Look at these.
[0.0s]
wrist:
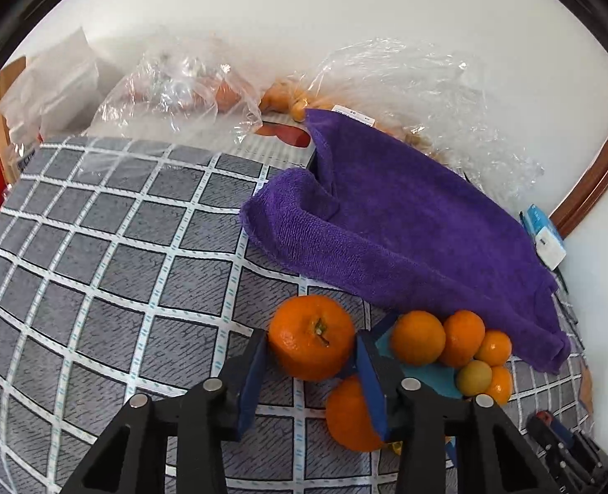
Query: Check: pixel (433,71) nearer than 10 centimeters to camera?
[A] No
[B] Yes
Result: [A]
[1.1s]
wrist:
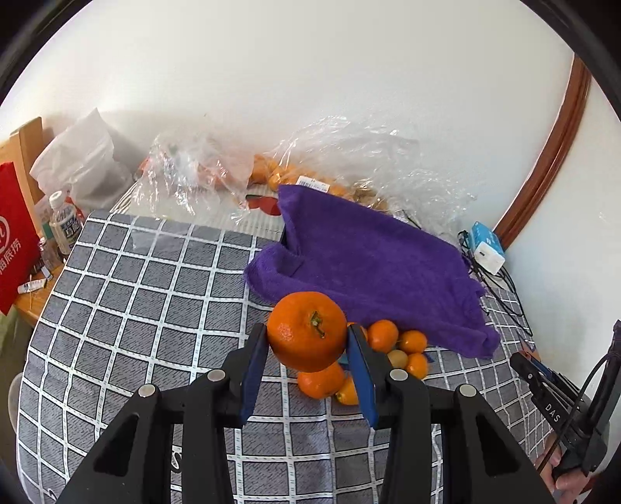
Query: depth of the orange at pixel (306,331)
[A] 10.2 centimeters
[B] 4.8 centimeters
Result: [A]
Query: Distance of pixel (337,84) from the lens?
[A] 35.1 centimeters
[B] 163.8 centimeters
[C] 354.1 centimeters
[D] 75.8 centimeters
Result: [A]
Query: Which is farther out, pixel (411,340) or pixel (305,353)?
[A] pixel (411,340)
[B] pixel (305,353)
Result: [A]
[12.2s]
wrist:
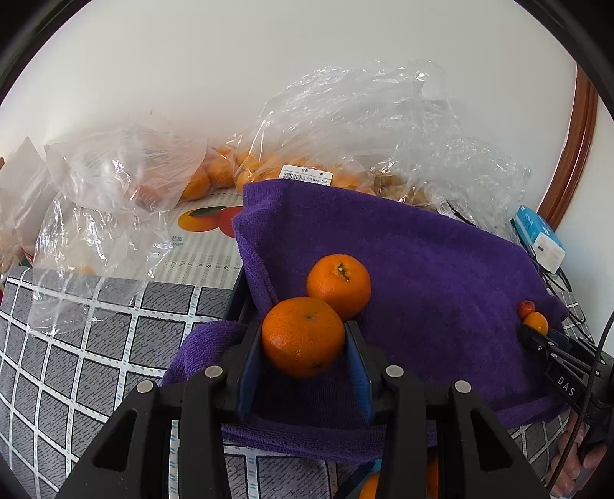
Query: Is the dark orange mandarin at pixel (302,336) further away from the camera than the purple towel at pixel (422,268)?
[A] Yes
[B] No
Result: [B]
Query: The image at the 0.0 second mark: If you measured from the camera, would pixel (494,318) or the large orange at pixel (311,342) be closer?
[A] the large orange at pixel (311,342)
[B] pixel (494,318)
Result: [A]
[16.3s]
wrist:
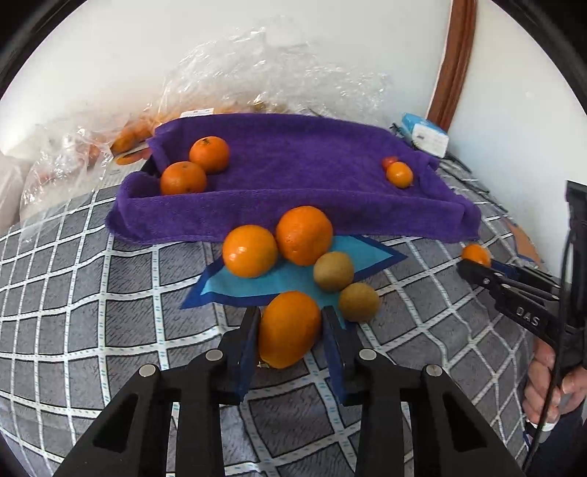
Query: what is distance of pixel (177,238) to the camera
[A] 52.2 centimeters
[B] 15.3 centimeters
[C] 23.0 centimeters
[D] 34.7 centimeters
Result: [B]
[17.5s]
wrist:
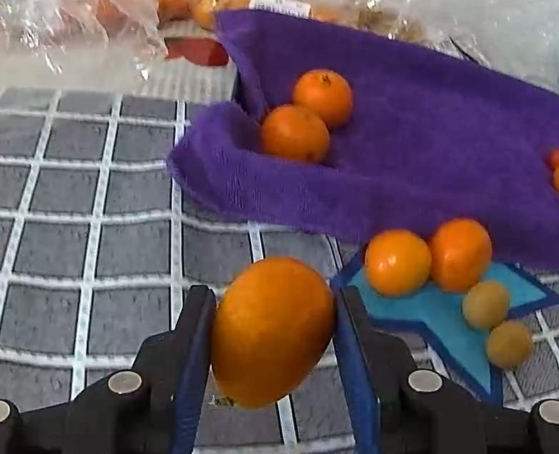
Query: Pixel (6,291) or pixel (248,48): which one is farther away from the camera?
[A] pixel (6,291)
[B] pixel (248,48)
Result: [B]
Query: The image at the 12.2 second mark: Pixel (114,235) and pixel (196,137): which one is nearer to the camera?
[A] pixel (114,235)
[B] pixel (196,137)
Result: [A]
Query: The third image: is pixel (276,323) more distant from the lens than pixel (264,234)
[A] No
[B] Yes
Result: [A]
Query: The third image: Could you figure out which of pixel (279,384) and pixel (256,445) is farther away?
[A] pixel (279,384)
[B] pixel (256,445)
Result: [A]
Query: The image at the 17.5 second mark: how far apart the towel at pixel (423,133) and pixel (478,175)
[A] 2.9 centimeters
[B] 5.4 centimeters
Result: [B]
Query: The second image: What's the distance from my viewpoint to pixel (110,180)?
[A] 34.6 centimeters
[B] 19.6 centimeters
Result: [A]
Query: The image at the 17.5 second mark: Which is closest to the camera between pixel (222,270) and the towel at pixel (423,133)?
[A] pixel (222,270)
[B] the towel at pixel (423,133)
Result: [A]
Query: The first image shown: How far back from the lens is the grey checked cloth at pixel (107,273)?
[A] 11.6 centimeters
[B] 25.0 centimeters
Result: [A]
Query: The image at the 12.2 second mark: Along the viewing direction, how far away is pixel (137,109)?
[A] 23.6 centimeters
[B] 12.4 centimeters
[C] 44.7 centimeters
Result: [A]
